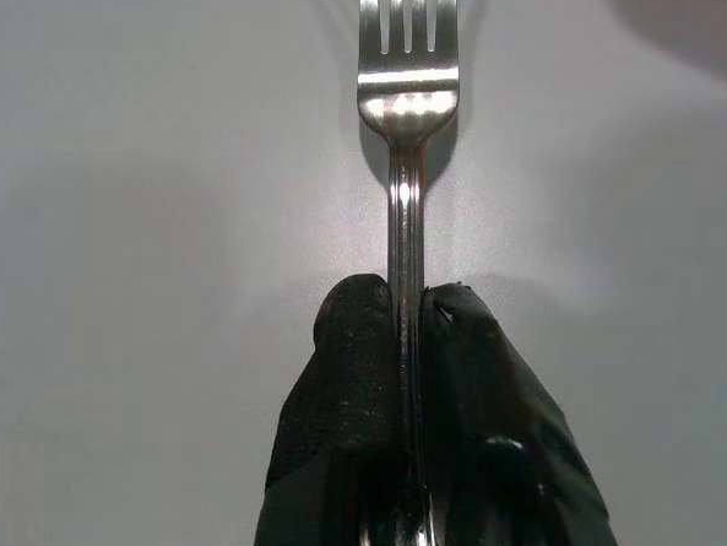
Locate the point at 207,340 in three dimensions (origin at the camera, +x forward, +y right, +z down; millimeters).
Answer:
(114, -36, 15)

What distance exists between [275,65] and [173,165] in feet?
0.119

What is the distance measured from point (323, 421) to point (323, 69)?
0.095 metres

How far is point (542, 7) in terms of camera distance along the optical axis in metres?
0.125

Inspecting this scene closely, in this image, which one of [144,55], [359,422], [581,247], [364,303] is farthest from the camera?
[144,55]

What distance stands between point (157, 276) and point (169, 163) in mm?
29

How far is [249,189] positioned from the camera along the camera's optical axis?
121mm

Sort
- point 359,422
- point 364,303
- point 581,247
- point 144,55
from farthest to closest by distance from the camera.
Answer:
point 144,55
point 581,247
point 364,303
point 359,422

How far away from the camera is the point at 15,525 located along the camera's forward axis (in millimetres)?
112

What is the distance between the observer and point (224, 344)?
11.4 centimetres

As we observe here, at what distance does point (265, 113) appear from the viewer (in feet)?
0.410

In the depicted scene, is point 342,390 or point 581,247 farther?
point 581,247

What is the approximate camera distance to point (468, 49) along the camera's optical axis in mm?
123

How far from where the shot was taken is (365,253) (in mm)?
113

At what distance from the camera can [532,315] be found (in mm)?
106

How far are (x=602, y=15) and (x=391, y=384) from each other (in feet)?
0.366

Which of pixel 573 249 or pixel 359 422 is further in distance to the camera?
pixel 573 249

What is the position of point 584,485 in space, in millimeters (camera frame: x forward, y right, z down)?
(61, 27, 26)

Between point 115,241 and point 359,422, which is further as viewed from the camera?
point 115,241

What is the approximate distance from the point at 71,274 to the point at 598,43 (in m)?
0.140

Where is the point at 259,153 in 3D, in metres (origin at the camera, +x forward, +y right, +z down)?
(0.123, -0.026, -0.029)

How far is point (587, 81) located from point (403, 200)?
0.055 meters

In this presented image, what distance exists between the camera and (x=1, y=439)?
0.117 metres
